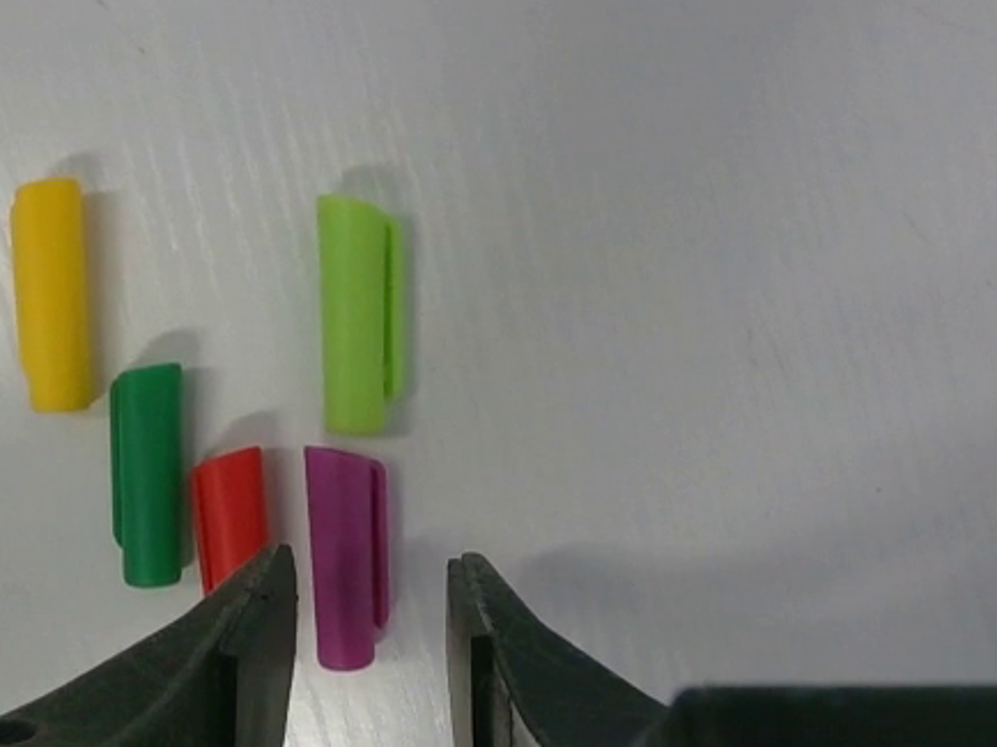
For a person facing the camera, which one is on their left, the yellow cap @ 53,329 or the green cap @ 359,237? Format: JSON
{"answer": "the green cap"}
For the yellow cap @ 53,329 to come late in a sideways sweep across the picture, which side should the sweep start on, right or left? Format: JSON
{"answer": "right"}
